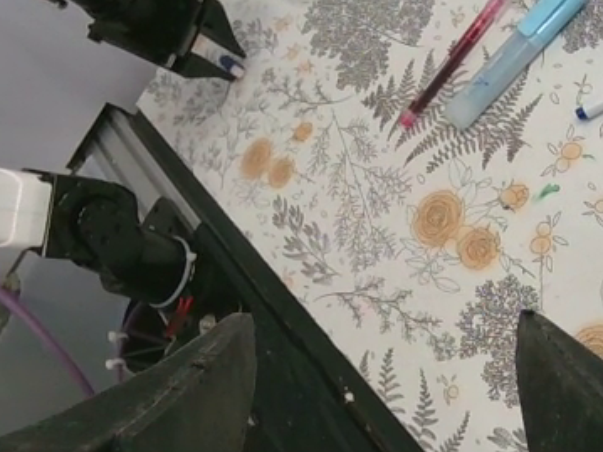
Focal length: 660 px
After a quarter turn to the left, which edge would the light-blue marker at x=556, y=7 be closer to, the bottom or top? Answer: Top
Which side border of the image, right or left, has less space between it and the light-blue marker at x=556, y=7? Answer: Right
